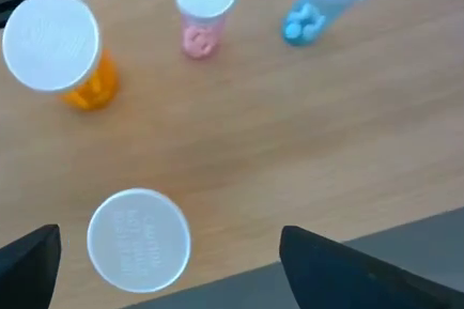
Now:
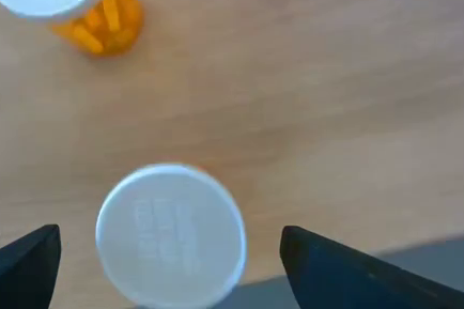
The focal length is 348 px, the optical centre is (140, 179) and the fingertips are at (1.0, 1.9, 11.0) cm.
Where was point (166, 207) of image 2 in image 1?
[136, 217]
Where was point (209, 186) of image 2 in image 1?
[166, 204]
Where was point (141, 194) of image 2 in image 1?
[119, 207]
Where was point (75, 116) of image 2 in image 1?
[66, 155]
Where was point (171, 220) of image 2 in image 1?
[139, 228]
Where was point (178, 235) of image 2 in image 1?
[145, 236]
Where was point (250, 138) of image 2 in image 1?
[204, 169]
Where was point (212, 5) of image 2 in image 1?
[170, 73]
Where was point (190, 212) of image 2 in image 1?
[153, 222]
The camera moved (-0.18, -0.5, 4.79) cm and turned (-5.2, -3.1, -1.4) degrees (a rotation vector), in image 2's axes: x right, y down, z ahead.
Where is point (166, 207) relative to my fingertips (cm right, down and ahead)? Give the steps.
Match in image 1: (136, 217)
Lens distortion: small
With the camera's turn undone = (136, 217) rotated by (5.2, 3.1, 1.4) degrees = (154, 185)
Shift in y = 185 - 207 = -22 px
Pixels from centre = 185 - 179 = 6 px
Depth = (focal length * move down - pixels from centre * move ahead) / shift = (348 * (-0.5) - 6 * 4.79) / (-22) = (-174 - 28.74) / (-22) = -202.74 / (-22) = 9.2 cm
Right of the camera = (x - centre x) * depth / focal length = (166 - 140) * 9.2 / 348 = 0.7 cm
Down from the camera = (y - centre y) * depth / focal length = (207 - 179) * 9.2 / 348 = 0.7 cm
Offset = (right, down, depth) - fingertips = (0.7, 0.7, 9.2) - (1.0, 1.9, 11.0) = (-0.3, -1.2, -1.8) cm
Between the fingers? maybe
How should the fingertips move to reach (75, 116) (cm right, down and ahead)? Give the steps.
Match in image 1: (66, 155)
Lens distortion: small
With the camera's turn undone = (66, 155) rotated by (5.2, 3.1, 1.4) degrees = (86, 122)
Shift in x = 86 - 75 = 11 px
Pixels from centre = 86 - 140 = -54 px
Depth = (focal length * move right - pixels from centre * move ahead) / shift = (348 * (-0.18) - (-54) * 4.79) / 11 = (-62.64 - (-258.66)) / 11 = 196.02 / 11 = 17.8 cm
Right of the camera = (x - centre x) * depth / focal length = (75 - 140) * 17.8 / 348 = -3.3 cm
Down from the camera = (y - centre y) * depth / focal length = (116 - 179) * 17.8 / 348 = -3.2 cm
Offset = (right, down, depth) - fingertips = (-3.3, -3.2, 17.8) - (1.0, 1.9, 11.0) = (-4.3, -5.1, 6.8) cm
Between the fingers? no
